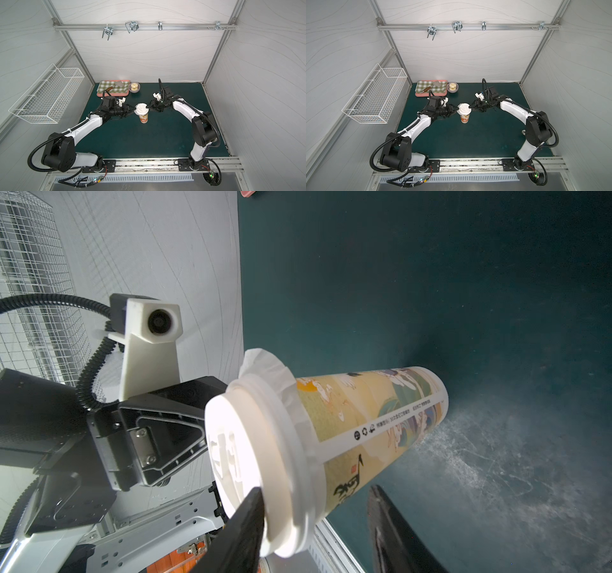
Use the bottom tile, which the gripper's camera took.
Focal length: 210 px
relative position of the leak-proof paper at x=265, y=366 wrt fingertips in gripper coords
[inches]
0.9 to the left, 1.8 up and 1.4 forward

